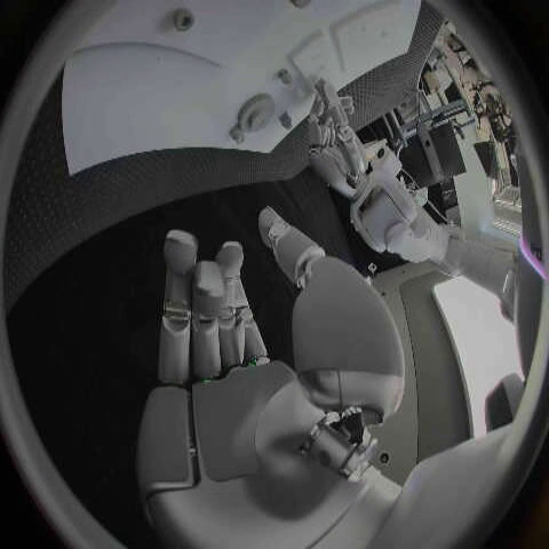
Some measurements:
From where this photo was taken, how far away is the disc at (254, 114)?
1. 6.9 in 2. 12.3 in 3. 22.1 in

1

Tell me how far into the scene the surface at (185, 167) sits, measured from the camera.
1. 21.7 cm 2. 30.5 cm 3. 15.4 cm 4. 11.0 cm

1

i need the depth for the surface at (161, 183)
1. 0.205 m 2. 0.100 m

1

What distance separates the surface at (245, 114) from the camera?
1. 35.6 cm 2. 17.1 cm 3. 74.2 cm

2

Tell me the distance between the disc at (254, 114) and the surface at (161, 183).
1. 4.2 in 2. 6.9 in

2

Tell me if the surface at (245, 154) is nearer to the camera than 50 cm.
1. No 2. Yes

2

